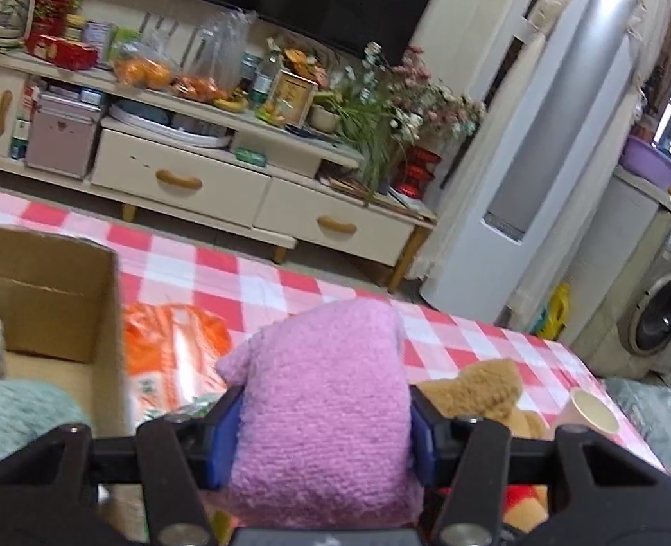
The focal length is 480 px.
[request] Which is the more faraway one, the spot at (401, 148) or the spot at (158, 92)?
[reply] The spot at (401, 148).
[request] What is the true 3D distance from the spot at (348, 229) to the spot at (258, 78)? (Unit: metres) Roughly is fine.
[reply] 0.6m.
[request] Which is farther from the spot the photo was taken from, the spot at (634, 345) or the spot at (258, 78)?
[reply] The spot at (634, 345).
[request] Depth of the spot at (427, 210) from the viewer? (Unit: metres) Roughly is fine.
[reply] 1.7m.
